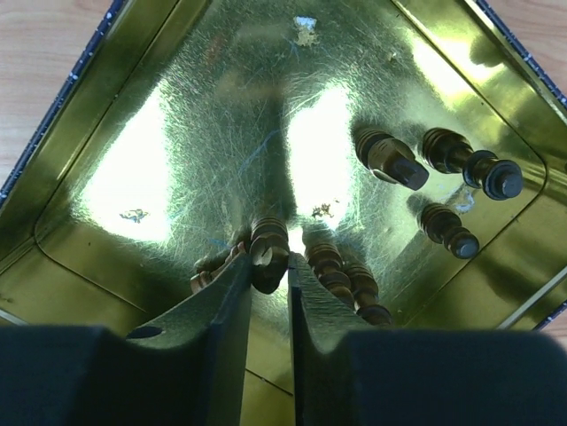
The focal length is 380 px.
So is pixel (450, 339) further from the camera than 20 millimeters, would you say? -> yes
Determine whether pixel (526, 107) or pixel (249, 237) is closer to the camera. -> pixel (526, 107)
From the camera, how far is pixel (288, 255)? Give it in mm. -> 147
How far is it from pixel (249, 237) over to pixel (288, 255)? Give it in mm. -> 30
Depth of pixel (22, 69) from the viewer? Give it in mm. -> 143
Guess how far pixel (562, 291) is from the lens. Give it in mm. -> 138
